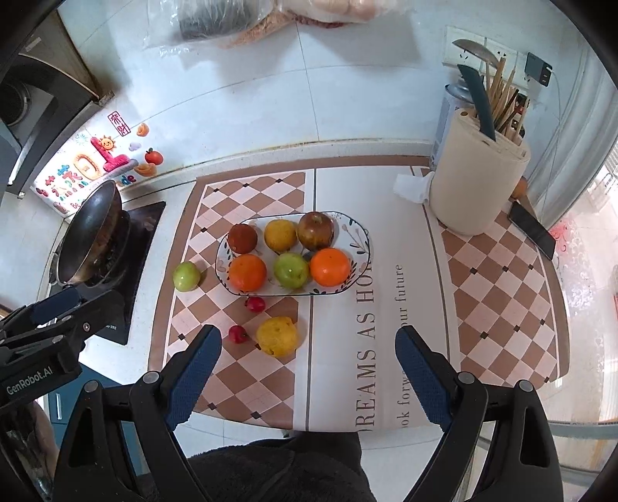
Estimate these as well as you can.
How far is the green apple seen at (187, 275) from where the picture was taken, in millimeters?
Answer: About 409 mm.
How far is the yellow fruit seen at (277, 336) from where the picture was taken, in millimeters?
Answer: About 320 mm.
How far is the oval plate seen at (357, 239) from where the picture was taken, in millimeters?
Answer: About 410 mm.
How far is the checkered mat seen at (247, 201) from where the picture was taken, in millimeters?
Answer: About 517 mm.
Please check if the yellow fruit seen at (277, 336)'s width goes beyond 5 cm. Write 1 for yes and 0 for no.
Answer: 1
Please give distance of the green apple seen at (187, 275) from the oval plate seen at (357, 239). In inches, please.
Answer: About 12.5 in.
